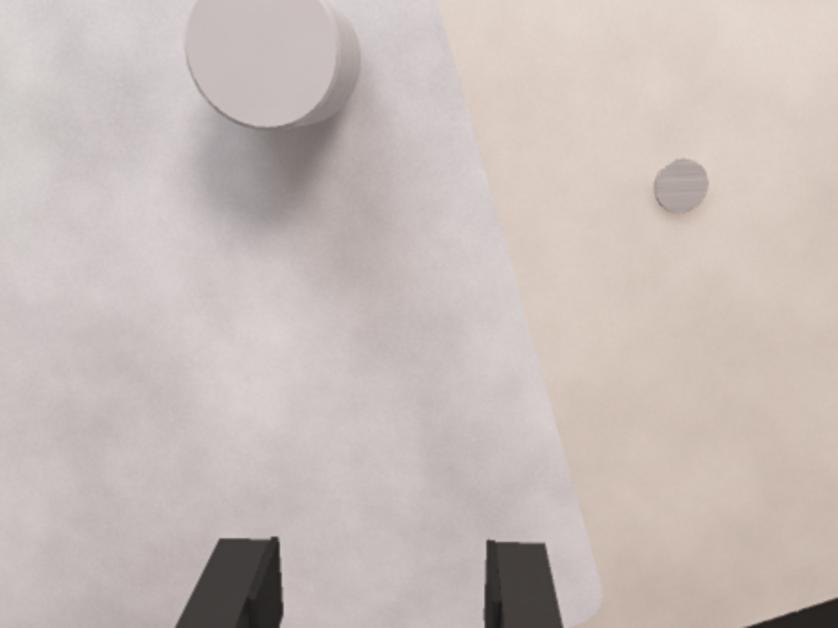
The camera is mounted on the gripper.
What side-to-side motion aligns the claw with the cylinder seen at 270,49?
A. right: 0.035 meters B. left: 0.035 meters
B. left: 0.035 meters
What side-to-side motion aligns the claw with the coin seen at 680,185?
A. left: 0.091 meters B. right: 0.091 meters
B. right: 0.091 meters
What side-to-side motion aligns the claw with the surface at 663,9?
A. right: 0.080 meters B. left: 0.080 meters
A. right: 0.080 meters
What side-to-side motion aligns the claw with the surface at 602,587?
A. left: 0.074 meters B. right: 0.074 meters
B. right: 0.074 meters
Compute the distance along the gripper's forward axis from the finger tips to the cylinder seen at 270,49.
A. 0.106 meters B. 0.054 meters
A. 0.106 meters
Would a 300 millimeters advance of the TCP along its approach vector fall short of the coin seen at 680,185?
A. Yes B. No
B. No
